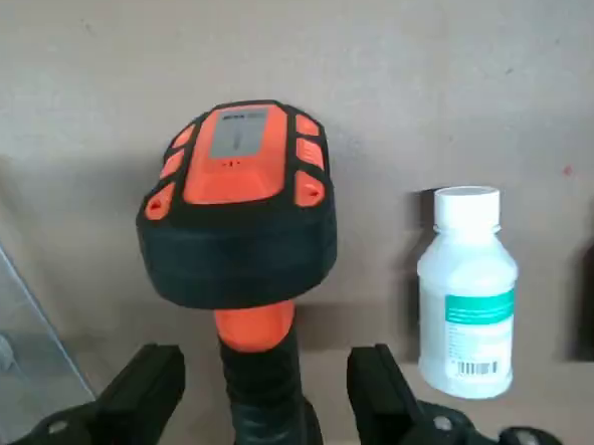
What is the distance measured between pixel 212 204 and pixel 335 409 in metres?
0.173

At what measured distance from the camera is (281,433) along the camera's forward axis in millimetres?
155

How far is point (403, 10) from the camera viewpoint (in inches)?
7.31

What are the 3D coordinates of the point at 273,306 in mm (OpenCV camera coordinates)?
(-8, 29, 135)

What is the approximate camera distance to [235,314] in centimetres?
13.3

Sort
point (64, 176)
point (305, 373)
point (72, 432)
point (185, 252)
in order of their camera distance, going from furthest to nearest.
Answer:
point (305, 373)
point (64, 176)
point (185, 252)
point (72, 432)

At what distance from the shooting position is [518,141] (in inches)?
7.90

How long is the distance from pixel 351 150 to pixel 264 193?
90 mm

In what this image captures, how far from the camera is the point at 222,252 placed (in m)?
0.113

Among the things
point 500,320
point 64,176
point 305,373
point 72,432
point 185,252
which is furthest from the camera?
point 305,373

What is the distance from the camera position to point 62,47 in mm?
187

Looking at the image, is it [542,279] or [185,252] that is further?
[542,279]

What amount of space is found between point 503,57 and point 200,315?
20.7 centimetres

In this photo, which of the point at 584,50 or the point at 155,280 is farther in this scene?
the point at 584,50

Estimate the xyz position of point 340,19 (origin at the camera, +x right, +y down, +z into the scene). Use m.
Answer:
(0.020, -0.096, 0.186)

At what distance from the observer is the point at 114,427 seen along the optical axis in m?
0.095

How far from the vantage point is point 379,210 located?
0.208m

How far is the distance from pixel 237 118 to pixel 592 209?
0.633 ft

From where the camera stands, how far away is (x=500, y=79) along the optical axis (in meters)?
0.194

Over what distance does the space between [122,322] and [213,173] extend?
0.452 ft

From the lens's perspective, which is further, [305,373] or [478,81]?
[305,373]

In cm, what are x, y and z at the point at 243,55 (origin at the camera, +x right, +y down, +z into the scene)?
(-2.6, -8.1, 18.9)

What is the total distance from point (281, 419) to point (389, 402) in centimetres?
6.7
